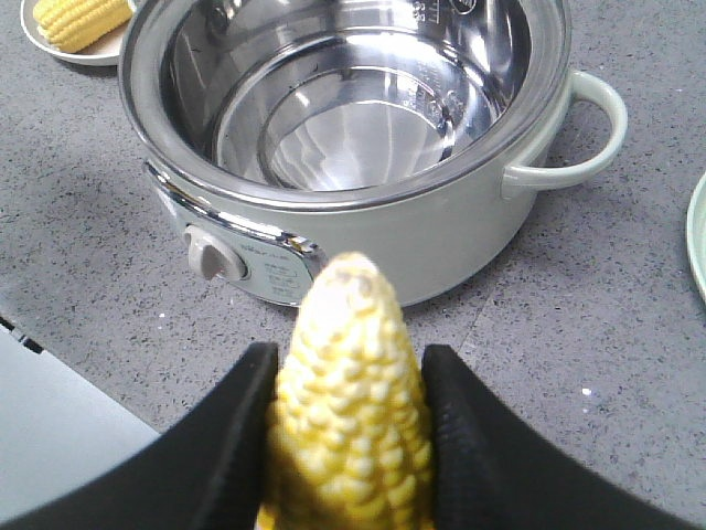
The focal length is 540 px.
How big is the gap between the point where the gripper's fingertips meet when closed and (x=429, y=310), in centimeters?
23.3

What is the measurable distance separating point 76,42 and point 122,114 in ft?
0.286

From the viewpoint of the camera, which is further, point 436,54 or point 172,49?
point 436,54

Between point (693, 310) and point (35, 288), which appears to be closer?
point (693, 310)

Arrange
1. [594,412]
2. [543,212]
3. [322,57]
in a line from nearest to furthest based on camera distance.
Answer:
[594,412]
[543,212]
[322,57]

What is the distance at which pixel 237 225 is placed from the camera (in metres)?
0.256

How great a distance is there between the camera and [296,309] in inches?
14.10

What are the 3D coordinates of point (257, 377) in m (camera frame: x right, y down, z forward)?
(-0.017, 0.024, 0.098)

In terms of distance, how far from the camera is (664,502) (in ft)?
0.922

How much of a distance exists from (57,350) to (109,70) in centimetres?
26.6

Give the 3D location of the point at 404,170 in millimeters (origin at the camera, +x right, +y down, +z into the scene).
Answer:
(37, -51, 373)

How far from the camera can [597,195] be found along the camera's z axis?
37.4 centimetres

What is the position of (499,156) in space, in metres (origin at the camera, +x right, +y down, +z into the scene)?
(0.067, -0.040, 0.245)

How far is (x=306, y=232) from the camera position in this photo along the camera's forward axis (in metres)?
0.251

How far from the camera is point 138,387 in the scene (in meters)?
0.346

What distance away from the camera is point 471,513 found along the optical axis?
8.0 centimetres

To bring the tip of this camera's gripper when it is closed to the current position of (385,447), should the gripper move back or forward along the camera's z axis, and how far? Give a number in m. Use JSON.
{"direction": "back", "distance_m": 0.032}

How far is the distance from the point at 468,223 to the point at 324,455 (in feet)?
0.655

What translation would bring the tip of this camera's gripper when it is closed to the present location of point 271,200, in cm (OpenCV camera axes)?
(-3.6, -5.0, 12.3)

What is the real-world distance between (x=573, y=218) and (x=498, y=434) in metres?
0.317

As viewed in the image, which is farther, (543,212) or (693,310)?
(543,212)

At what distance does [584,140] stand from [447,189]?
0.665 ft

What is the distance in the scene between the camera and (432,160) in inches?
14.45

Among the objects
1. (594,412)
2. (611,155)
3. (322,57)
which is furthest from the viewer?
(322,57)

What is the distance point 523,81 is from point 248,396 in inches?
9.17

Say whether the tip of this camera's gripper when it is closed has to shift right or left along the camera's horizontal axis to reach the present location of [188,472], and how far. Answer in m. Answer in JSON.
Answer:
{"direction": "left", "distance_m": 0.021}

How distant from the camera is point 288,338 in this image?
1.147 feet
